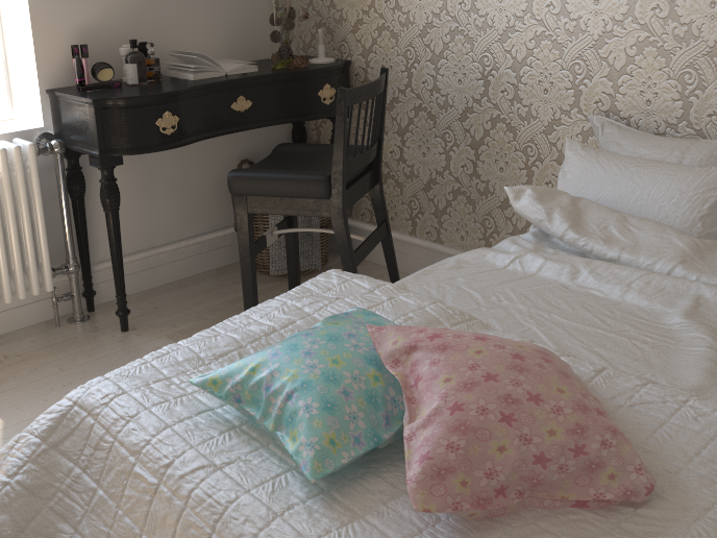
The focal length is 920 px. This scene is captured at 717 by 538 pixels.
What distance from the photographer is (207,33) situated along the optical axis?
3.52 metres

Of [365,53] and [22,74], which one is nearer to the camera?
[22,74]

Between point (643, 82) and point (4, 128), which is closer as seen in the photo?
point (643, 82)

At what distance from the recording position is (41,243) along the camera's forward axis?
10.2 feet

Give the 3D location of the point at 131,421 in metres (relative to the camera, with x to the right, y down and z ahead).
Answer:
(-0.39, 0.26, 1.61)

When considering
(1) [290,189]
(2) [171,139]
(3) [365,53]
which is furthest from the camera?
(3) [365,53]

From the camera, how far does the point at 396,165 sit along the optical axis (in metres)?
3.54

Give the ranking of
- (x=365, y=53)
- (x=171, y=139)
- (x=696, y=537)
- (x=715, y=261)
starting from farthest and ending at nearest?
(x=365, y=53) > (x=171, y=139) > (x=715, y=261) > (x=696, y=537)

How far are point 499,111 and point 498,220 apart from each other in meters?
0.39

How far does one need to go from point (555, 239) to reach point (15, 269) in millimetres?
1784

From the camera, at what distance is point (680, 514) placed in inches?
50.0

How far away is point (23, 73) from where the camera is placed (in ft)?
10.5

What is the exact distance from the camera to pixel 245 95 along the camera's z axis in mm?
3255

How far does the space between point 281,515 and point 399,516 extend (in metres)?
0.17

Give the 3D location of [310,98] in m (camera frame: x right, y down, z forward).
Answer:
(-0.18, -0.64, 3.40)

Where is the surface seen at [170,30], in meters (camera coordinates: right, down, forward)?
(-0.71, -0.90, 3.41)

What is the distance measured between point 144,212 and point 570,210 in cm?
180

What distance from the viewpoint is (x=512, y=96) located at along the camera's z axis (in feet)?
9.93

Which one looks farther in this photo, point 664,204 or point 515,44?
point 515,44

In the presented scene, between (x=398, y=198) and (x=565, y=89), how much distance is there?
926 mm

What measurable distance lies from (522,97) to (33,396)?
5.87 ft

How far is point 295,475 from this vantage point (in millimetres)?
1420

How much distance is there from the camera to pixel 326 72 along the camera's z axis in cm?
341
